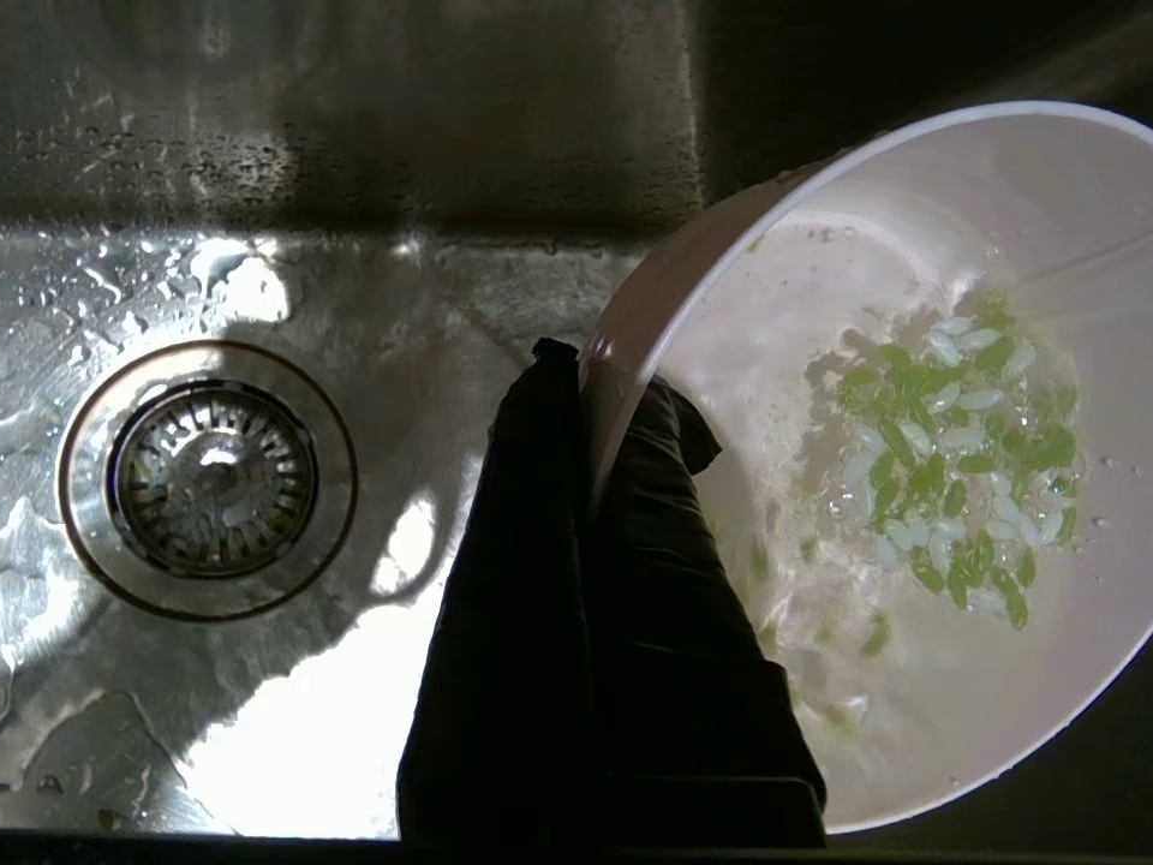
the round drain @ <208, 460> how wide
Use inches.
4.6
